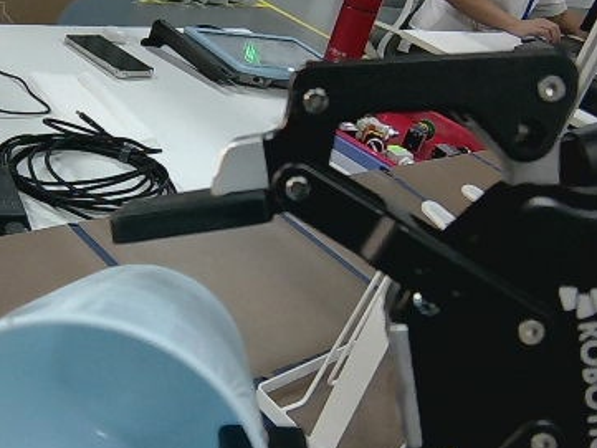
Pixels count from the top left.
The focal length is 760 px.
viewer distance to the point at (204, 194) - 16.8cm
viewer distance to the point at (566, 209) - 16.6cm
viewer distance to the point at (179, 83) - 129.5cm
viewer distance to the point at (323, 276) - 75.7cm
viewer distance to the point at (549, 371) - 17.0cm
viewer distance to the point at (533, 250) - 16.7cm
